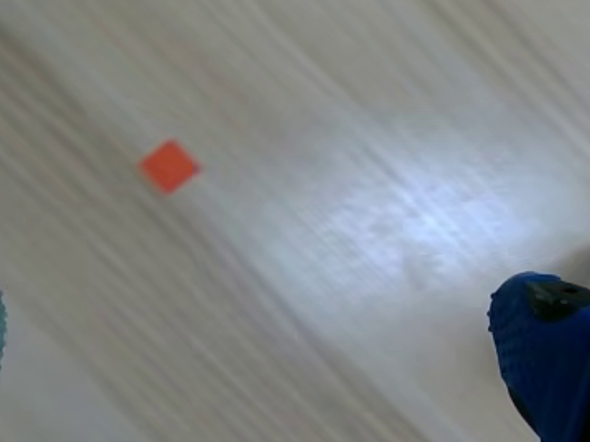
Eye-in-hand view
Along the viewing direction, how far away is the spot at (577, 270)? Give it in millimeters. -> Estimated at 323 millimeters.
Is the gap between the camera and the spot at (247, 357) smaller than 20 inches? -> yes
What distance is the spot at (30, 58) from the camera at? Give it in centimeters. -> Maybe 28.7 centimeters.
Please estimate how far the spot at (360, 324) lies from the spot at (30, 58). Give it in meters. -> About 0.187 meters apart.
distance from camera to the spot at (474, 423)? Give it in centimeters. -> Somewhere near 29.3 centimeters.
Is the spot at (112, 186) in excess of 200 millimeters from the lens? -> yes
